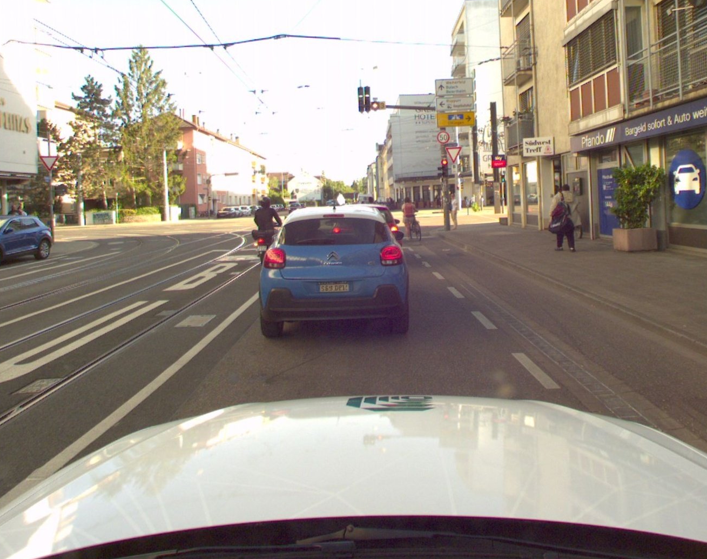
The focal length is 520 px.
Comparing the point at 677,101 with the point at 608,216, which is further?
the point at 608,216

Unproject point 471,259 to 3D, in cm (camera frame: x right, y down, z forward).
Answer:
(292, -50, 1273)

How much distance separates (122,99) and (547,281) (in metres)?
58.1

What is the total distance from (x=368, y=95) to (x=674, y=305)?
1821 centimetres

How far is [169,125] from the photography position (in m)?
58.3

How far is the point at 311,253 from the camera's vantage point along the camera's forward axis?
578cm

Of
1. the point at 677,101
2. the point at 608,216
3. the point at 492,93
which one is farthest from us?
the point at 492,93

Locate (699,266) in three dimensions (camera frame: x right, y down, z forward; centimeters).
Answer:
(580, -21, 850)

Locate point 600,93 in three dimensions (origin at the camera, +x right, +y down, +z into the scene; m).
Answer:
(6.08, -4.45, 11.98)

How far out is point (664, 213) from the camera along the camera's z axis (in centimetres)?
1092

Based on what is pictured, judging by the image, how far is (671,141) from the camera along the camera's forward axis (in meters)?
10.7

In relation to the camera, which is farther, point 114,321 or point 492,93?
point 492,93

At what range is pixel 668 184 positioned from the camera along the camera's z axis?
35.1 ft

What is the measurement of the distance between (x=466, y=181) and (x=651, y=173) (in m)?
56.4

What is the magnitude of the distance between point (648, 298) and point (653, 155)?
19.2 feet

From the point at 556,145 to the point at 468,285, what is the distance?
31.2ft

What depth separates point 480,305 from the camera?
7.61m

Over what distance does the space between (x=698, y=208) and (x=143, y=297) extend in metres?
11.3

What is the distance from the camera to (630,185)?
36.6 feet

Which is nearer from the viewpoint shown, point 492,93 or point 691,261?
point 691,261

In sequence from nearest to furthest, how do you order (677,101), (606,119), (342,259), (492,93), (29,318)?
(342,259), (29,318), (677,101), (606,119), (492,93)

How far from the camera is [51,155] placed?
24.6 metres

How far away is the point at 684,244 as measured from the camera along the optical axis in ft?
34.1
